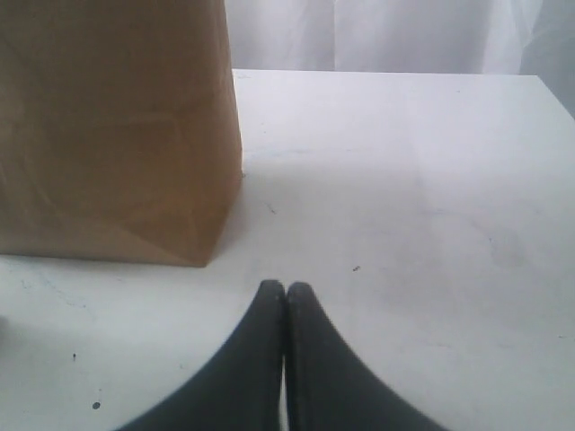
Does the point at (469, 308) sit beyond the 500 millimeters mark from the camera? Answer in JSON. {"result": false}
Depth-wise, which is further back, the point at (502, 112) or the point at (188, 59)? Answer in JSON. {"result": "point at (502, 112)"}
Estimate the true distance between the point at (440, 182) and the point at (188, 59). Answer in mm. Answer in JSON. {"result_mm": 285}
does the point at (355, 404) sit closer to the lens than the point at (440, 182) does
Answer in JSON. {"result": true}
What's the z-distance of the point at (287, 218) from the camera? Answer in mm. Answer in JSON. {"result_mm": 408}
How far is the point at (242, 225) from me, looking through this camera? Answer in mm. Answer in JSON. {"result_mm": 402}
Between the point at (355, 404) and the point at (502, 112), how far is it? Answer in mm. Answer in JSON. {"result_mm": 581}
